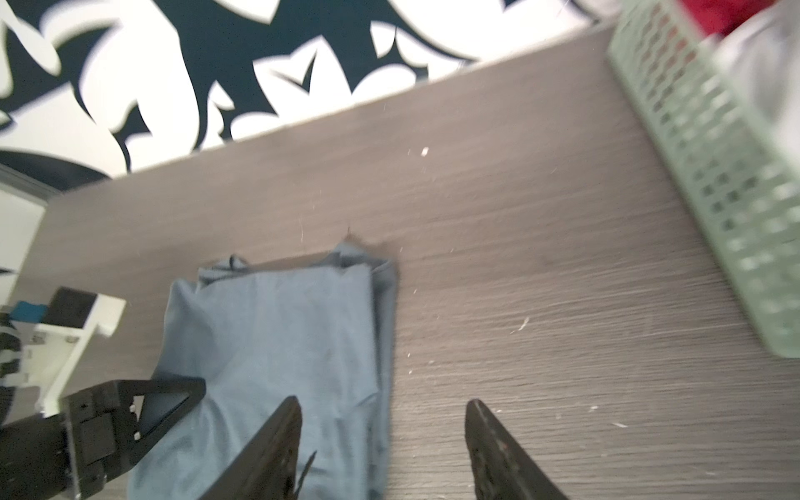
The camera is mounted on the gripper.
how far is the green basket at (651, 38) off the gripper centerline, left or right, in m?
right by 0.246

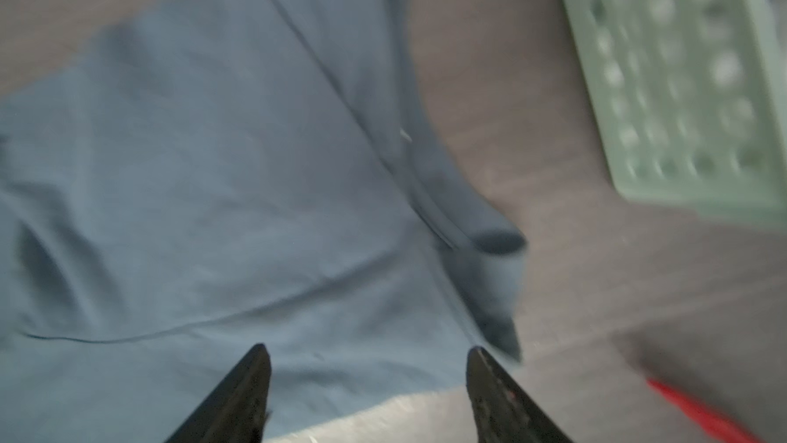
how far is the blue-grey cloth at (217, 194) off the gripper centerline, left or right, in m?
left by 0.088

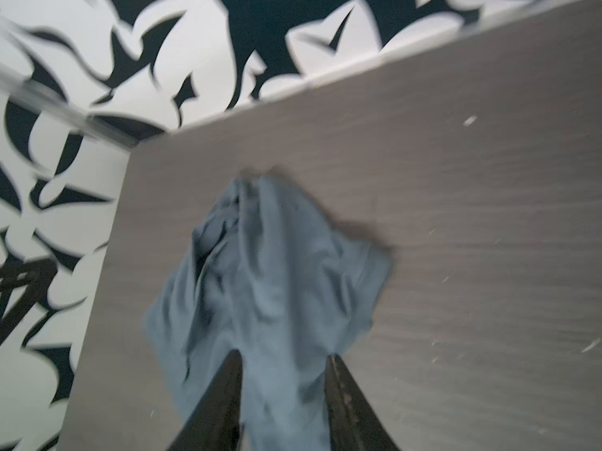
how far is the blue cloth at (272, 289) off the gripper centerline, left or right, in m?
left by 0.012

